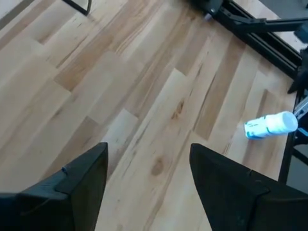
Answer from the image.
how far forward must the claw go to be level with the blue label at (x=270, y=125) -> 264 mm
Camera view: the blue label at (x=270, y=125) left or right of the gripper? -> right
